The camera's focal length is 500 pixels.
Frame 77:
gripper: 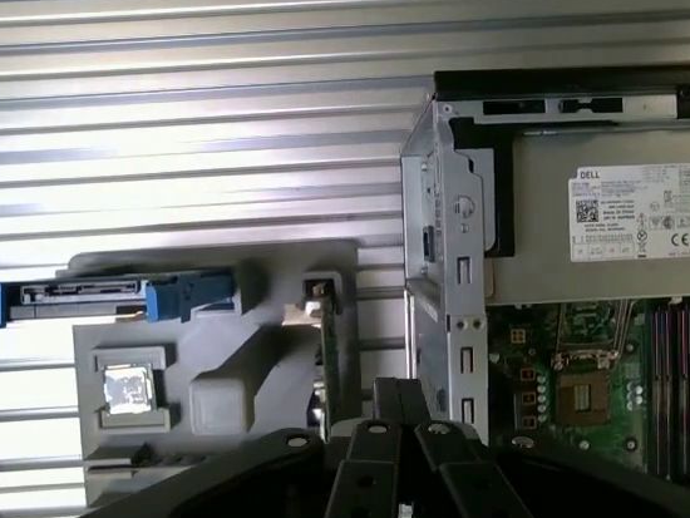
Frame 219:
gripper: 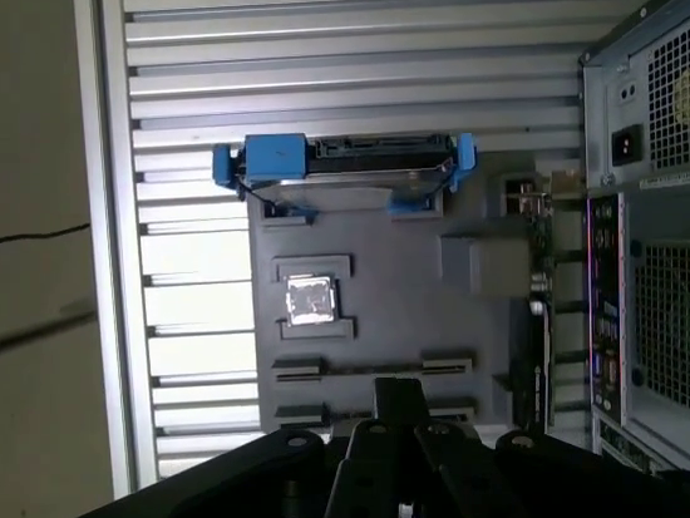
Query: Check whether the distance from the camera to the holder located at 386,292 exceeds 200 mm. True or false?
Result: true
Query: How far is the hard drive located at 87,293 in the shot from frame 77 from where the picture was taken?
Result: approx. 230 mm
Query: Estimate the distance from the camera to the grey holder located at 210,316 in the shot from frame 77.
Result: approx. 375 mm
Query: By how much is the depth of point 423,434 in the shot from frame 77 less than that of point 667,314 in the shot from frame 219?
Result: 158 mm
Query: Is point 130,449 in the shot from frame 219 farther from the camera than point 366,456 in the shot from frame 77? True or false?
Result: true
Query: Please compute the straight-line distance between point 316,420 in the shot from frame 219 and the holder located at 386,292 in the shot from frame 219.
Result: approx. 106 mm
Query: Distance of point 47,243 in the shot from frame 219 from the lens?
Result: approx. 1180 mm
